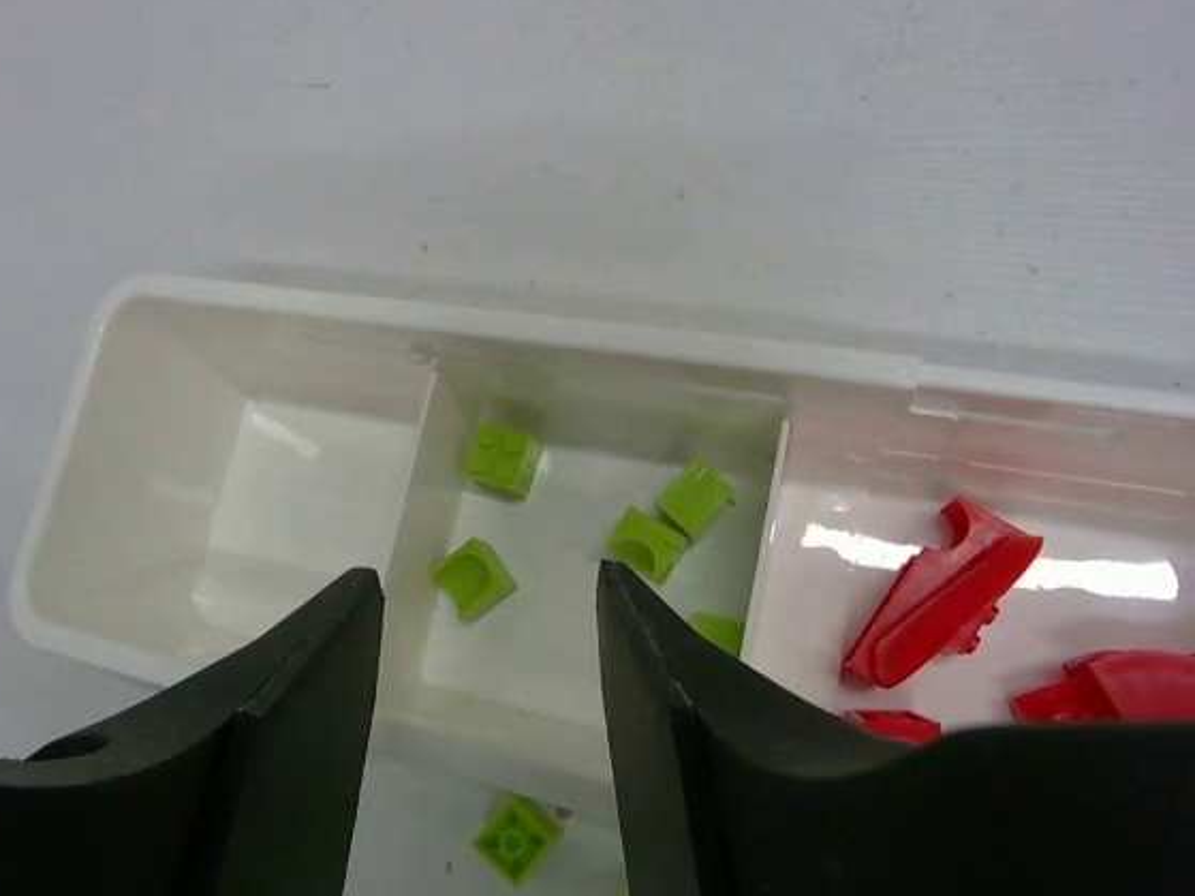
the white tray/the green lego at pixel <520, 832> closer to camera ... the green lego
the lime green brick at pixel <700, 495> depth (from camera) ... 209 mm
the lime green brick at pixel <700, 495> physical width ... 16 mm
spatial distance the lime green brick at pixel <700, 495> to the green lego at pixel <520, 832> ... 96 mm
